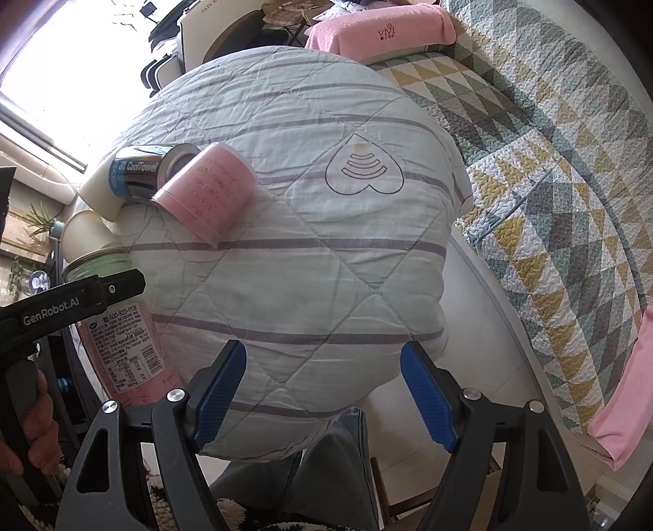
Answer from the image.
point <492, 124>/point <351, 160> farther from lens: point <492, 124>
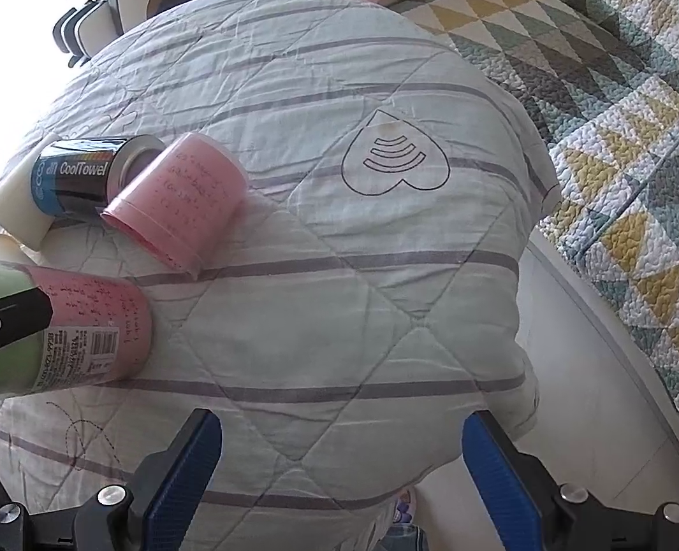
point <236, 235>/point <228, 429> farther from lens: point <236, 235>
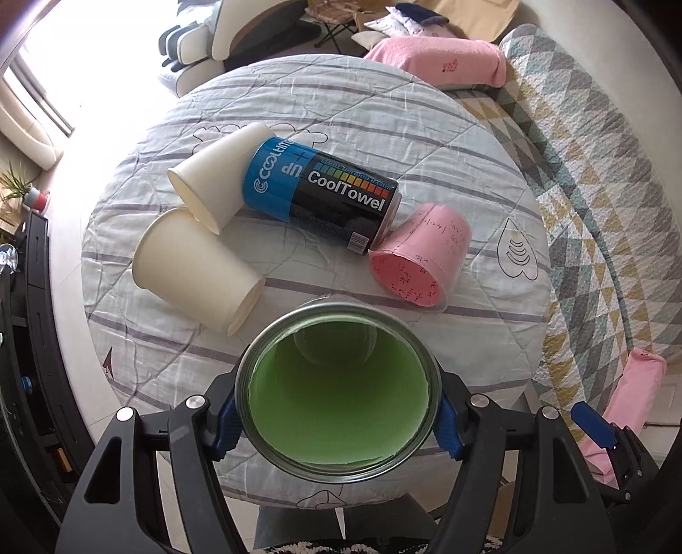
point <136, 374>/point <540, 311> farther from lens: point <540, 311>
